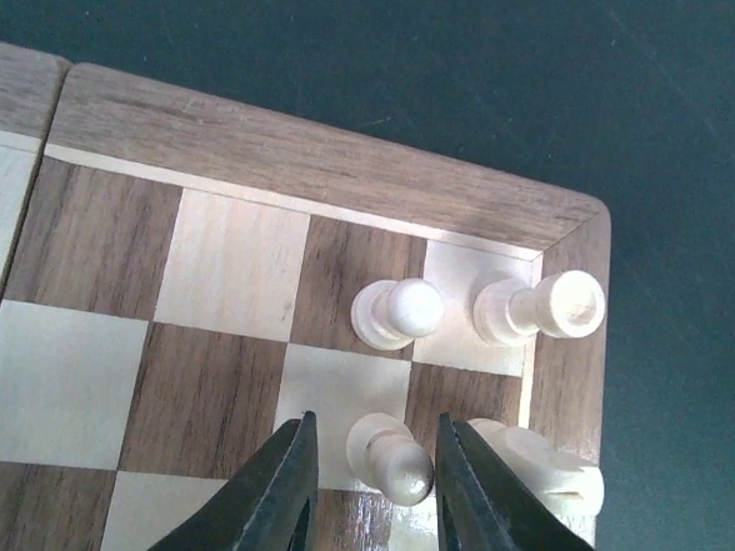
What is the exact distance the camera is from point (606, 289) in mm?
134

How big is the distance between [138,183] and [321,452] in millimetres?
72

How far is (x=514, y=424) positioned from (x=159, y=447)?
0.08 metres

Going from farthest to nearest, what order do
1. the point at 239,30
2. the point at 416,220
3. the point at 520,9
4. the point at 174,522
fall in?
the point at 520,9, the point at 239,30, the point at 416,220, the point at 174,522

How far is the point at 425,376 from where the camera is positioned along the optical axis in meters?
0.12

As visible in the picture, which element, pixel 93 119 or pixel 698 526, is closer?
pixel 93 119

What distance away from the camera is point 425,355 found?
11.8 cm

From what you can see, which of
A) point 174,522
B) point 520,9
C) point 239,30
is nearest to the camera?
point 174,522

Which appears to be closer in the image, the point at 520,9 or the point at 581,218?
the point at 581,218

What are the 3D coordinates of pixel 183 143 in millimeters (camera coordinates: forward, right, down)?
(112, -42, -30)

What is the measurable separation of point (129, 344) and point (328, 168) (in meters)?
0.06

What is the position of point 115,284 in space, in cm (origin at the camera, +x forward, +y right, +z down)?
(10.4, -5.3, 0.2)

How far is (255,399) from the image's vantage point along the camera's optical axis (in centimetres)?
10.7

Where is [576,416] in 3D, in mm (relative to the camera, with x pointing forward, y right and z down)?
(126, 54, 37)

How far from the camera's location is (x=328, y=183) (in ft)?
0.39

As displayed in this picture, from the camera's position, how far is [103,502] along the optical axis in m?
0.10

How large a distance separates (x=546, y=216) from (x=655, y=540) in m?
0.11

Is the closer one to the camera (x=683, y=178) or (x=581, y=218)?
(x=581, y=218)

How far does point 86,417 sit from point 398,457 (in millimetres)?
63

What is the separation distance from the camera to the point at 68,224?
104mm

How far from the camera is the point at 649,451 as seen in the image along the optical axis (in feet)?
0.51

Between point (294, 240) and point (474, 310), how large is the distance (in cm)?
4.8

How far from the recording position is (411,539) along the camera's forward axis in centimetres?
11.1
